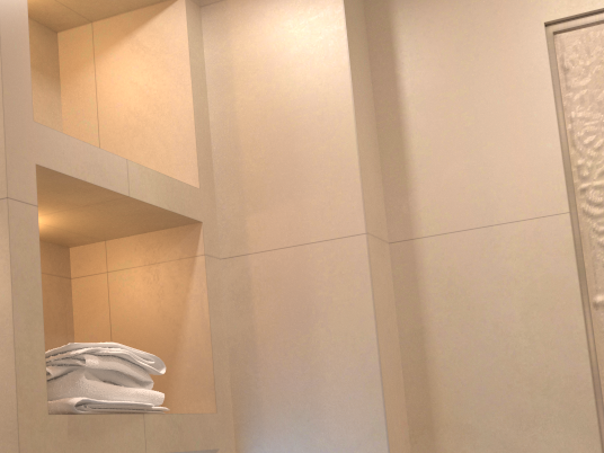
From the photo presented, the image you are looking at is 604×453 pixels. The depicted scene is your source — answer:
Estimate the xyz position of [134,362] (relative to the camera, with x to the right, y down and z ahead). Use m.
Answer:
(-0.34, 0.27, 1.99)

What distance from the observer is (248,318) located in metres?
2.33

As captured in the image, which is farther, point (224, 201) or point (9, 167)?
point (224, 201)

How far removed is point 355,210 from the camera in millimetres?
2264

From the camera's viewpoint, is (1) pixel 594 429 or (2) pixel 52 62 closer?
(1) pixel 594 429

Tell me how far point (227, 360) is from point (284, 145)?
0.52 m

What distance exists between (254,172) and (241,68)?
0.87 ft

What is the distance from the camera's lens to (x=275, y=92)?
2399mm

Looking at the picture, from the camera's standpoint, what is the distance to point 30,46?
2.48 meters

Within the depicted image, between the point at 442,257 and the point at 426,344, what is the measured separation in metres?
0.20

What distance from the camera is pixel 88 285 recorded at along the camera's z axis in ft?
7.98

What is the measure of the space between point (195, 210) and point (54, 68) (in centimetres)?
58

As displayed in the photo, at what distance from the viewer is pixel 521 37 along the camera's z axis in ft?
7.66

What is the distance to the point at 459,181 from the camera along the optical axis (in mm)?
2334

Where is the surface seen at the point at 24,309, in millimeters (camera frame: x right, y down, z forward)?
(-469, 140, 1683)

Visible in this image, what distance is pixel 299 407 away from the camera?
2238mm

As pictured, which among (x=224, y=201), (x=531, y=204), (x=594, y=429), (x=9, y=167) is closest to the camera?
(x=9, y=167)

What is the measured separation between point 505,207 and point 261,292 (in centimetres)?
59

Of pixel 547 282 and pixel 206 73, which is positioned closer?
pixel 547 282

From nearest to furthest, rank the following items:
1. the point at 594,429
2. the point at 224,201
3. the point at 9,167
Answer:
the point at 9,167 → the point at 594,429 → the point at 224,201

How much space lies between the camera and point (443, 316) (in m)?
2.30

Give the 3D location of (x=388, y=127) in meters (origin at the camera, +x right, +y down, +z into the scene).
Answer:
(0.21, -0.24, 2.43)

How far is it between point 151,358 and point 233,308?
12.6 inches
